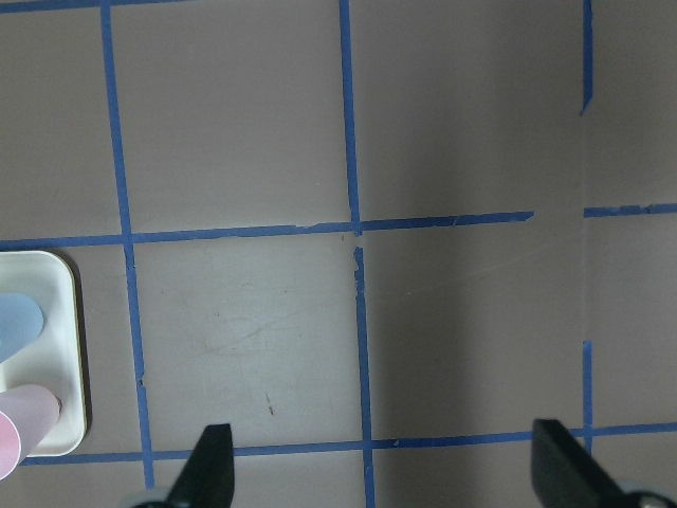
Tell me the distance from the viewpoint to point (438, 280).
About 51.8 cm

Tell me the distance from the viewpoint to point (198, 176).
About 50.7 cm

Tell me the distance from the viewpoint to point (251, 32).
About 49.2 cm

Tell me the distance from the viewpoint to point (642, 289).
About 52.0 cm

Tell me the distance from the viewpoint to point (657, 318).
About 52.3 cm

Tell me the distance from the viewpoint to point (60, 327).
About 51.8 cm

